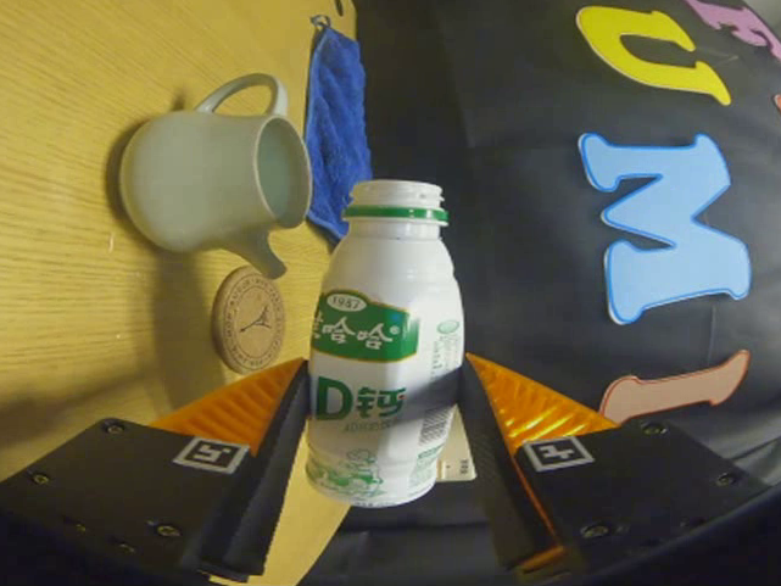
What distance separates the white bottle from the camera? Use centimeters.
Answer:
11.7
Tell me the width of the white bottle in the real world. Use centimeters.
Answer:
5.0
